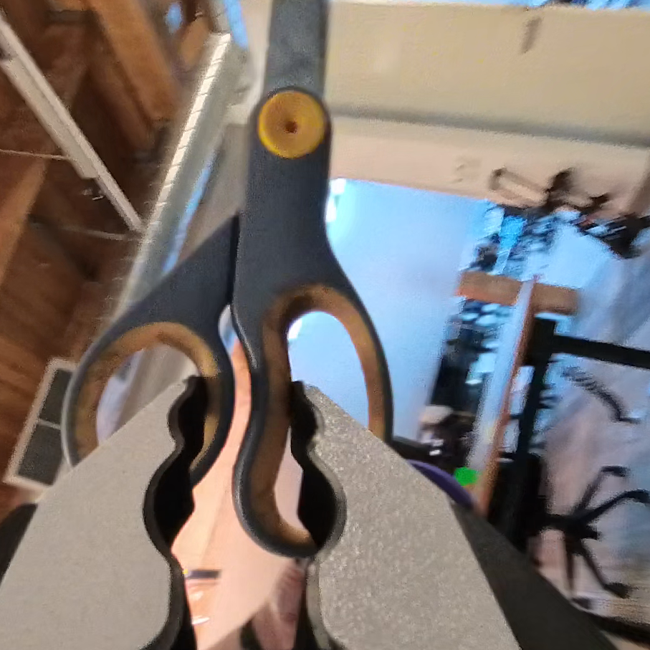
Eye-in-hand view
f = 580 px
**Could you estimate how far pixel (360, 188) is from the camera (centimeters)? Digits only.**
436.9

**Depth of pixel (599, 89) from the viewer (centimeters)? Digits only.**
368.5

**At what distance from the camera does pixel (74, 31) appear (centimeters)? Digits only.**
347.6

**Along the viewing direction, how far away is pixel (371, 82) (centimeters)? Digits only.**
397.1

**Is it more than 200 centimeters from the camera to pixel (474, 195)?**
Yes

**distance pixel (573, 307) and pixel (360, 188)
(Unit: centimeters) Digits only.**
207.9

